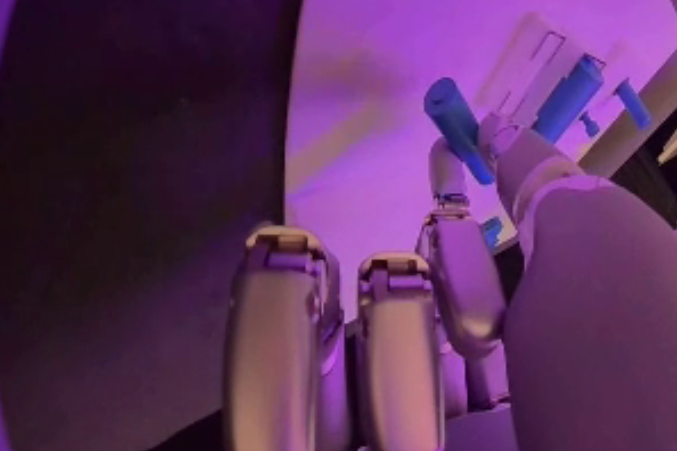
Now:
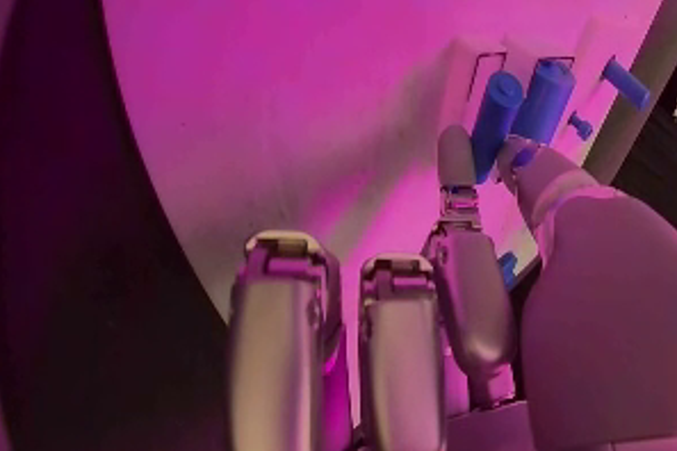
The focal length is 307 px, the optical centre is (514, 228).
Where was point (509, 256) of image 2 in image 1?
[494, 221]
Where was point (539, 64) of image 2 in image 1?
[583, 57]
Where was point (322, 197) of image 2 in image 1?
[406, 83]
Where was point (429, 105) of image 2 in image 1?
[499, 52]
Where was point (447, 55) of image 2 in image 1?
[524, 21]
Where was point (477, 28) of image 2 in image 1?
[549, 11]
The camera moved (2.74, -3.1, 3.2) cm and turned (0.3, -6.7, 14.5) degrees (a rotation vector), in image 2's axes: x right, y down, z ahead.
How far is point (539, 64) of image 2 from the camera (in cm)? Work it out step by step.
Same point in image 1: (583, 57)
Lens distortion: too large to triangulate
Depth by eye ~ 13.7 cm
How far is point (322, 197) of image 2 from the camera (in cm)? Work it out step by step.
Same point in image 1: (406, 83)
Lens distortion: too large to triangulate
Depth by eye ~ 10.3 cm
